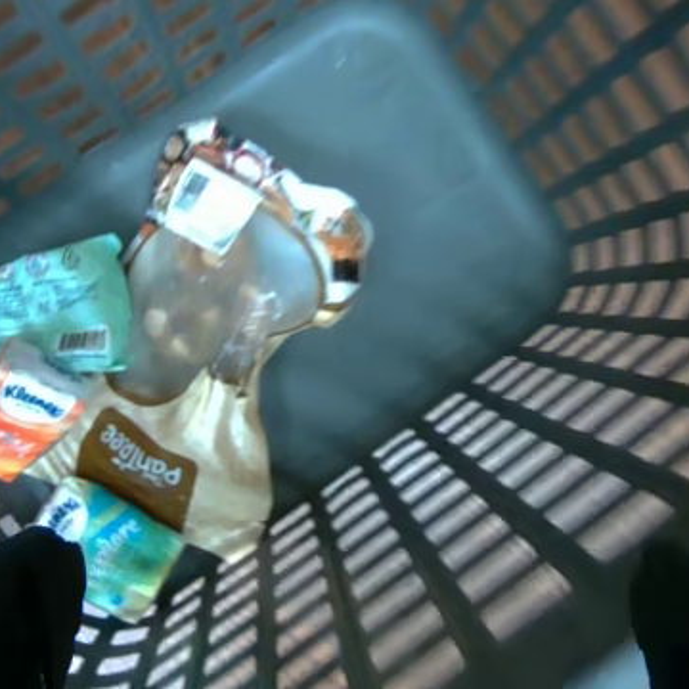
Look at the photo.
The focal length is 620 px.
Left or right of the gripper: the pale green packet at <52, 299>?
Left.
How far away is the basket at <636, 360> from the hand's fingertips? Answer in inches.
8 in.
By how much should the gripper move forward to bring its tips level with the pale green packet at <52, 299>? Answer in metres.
0.24 m.
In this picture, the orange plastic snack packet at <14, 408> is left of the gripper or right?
Left.
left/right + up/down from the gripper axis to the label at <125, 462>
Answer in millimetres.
122 mm to the left, 132 mm down.
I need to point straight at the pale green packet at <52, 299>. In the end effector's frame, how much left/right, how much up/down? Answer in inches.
6 in to the left, 2 in down.
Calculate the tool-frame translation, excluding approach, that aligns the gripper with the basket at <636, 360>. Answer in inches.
5 in to the right, 2 in down.
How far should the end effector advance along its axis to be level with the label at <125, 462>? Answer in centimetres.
20 cm.
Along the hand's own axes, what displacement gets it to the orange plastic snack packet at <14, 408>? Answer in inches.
7 in to the left, 4 in down, 8 in forward.
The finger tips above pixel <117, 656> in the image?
Yes.
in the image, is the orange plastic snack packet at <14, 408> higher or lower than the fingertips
Higher.
